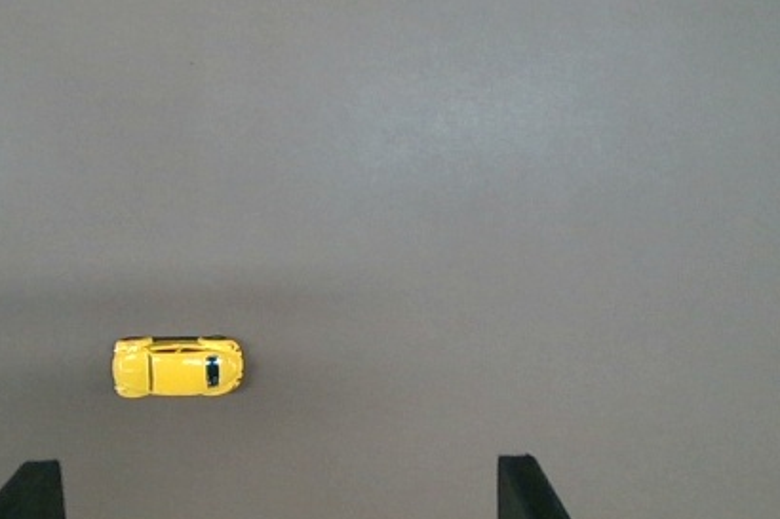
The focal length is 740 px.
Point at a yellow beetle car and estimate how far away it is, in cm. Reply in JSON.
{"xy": [179, 369], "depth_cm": 58.0}
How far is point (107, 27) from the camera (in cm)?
61.4
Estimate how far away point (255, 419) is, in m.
0.62
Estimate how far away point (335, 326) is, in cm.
61.4
